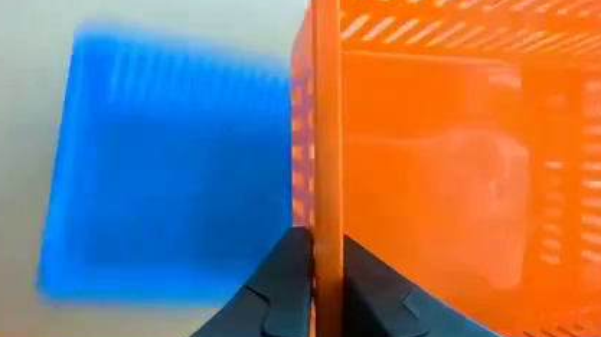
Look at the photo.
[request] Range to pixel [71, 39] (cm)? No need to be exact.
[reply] about 27 cm
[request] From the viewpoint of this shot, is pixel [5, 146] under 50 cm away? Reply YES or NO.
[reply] YES
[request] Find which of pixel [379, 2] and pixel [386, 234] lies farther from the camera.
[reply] pixel [386, 234]
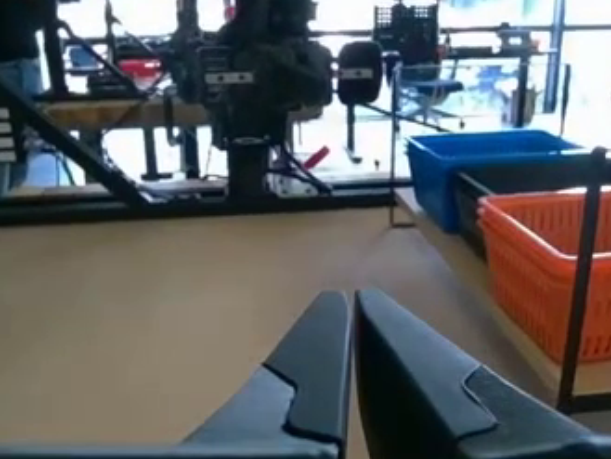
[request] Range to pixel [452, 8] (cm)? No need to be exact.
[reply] about 308 cm
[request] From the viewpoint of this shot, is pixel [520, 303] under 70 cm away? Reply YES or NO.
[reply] YES
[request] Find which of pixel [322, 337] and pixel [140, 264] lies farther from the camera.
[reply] pixel [140, 264]
